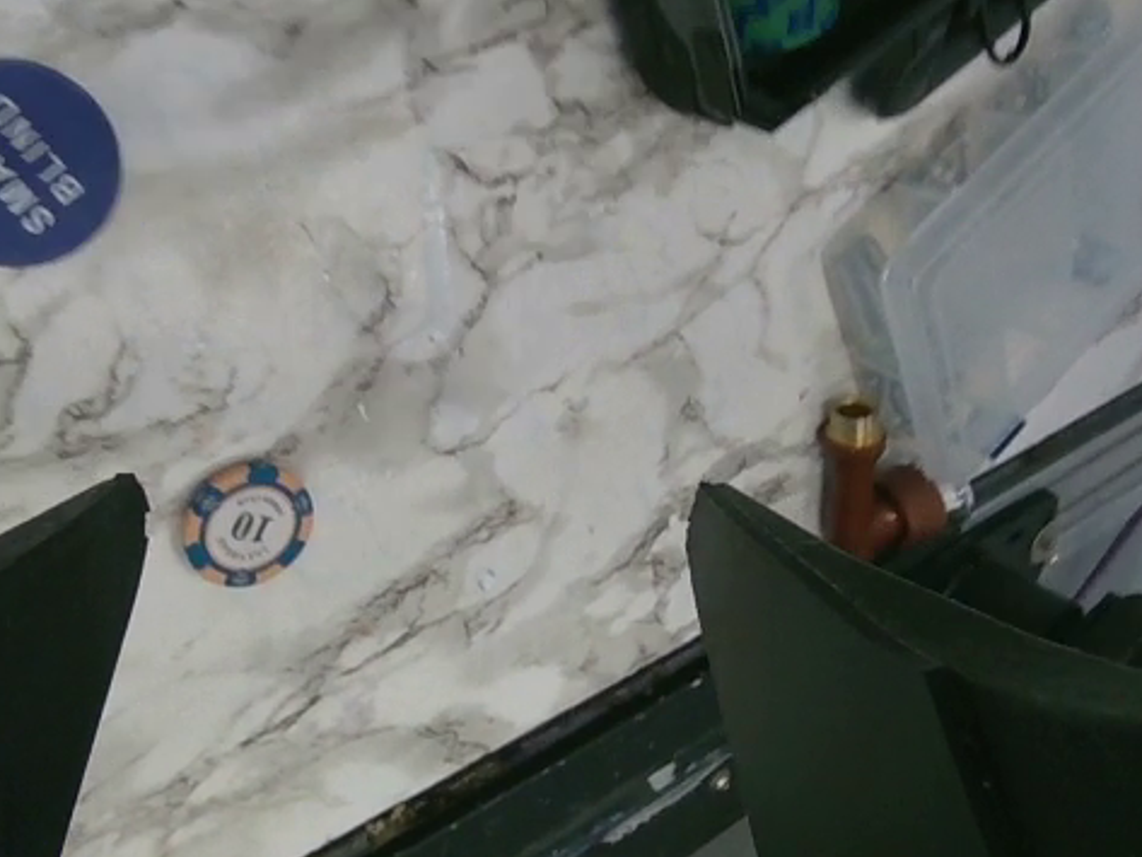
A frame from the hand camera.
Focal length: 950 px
The poker chip at (247,510) is roughly 39 mm across.
The nearer to the camera, of the blue disc at (6,148) and the brown pipe fitting at (887,510), is the blue disc.
